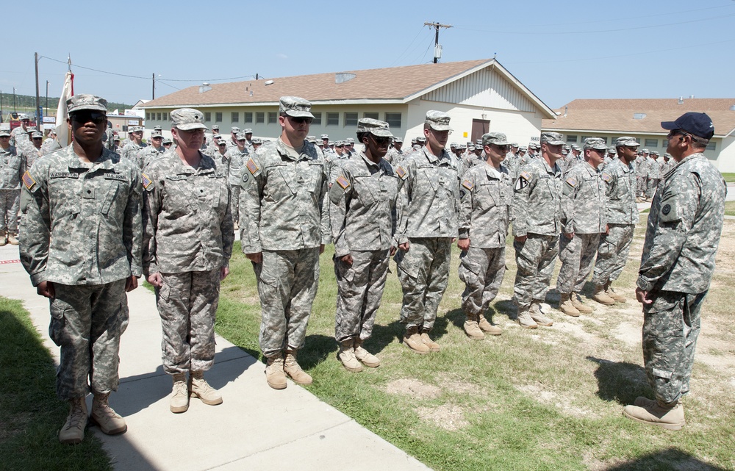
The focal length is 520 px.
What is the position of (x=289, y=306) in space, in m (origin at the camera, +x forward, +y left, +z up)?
(4.52, 0.67, -0.61)

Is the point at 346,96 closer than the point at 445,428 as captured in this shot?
No

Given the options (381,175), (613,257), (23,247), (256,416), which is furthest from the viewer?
(613,257)

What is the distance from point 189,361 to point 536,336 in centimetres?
393

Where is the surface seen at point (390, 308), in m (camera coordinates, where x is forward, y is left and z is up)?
(6.81, -0.30, -0.95)

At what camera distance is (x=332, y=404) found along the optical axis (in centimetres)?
415

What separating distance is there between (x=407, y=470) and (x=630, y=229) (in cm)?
575

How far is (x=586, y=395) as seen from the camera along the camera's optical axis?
4.55m

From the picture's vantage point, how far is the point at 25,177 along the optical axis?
10.6ft

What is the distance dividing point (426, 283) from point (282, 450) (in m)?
2.48

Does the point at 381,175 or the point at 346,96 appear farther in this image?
the point at 346,96

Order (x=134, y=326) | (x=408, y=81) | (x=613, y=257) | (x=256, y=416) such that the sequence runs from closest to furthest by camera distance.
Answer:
1. (x=256, y=416)
2. (x=134, y=326)
3. (x=613, y=257)
4. (x=408, y=81)

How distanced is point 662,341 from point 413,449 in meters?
2.02

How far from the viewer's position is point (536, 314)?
660 cm

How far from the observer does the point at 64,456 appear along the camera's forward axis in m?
3.25

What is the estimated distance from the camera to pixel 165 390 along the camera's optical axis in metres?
4.25

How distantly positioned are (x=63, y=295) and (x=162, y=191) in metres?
0.95

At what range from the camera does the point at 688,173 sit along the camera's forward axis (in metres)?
3.72

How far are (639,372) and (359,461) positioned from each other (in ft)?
10.5

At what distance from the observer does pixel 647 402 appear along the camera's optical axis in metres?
4.25

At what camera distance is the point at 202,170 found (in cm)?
390

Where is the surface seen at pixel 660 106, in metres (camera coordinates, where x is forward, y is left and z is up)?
(43.97, -24.56, 10.78)
